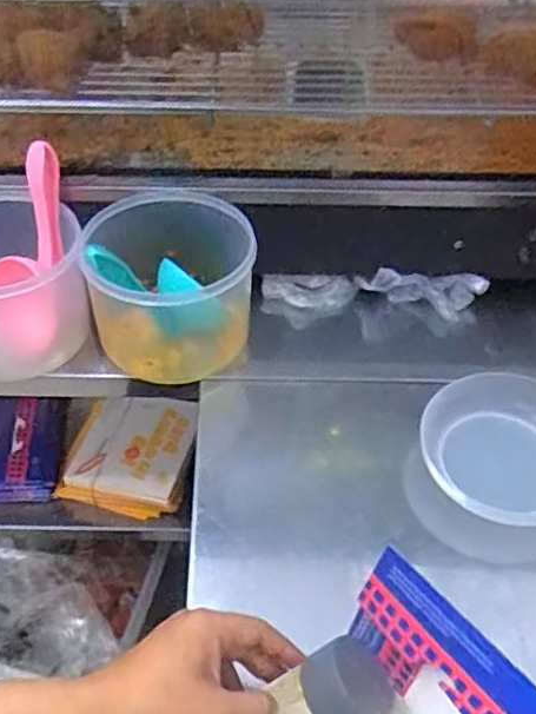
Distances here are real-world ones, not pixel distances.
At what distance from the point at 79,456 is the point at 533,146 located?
0.709m

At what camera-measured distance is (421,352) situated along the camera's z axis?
866 millimetres

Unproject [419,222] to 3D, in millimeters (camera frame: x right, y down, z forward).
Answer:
(159, -141, 770)

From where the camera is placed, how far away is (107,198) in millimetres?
744

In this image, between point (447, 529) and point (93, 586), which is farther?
point (93, 586)

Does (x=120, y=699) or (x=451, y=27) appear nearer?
(x=120, y=699)

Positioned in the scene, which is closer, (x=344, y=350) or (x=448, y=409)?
(x=448, y=409)

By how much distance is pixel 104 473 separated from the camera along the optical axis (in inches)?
39.43

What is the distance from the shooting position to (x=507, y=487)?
2.131 feet

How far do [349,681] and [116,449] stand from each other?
65.3 cm

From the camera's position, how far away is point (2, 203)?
2.426ft

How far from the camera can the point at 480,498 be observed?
649 millimetres

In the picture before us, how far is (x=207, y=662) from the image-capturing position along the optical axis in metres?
0.432

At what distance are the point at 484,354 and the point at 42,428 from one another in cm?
64.2

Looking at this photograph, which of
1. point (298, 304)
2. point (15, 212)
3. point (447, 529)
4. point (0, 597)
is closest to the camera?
point (447, 529)

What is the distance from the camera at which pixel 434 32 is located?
2.714 ft

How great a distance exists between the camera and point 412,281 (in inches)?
32.11

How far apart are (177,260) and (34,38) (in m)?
0.272

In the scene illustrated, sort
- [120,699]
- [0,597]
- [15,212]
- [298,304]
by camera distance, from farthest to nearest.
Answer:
1. [0,597]
2. [298,304]
3. [15,212]
4. [120,699]

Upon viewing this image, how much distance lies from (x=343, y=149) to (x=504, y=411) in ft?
1.109

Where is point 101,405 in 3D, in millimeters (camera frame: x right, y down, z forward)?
(-254, 75, 1078)

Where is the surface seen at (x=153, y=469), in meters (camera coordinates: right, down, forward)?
(-0.162, 0.160, 1.001)
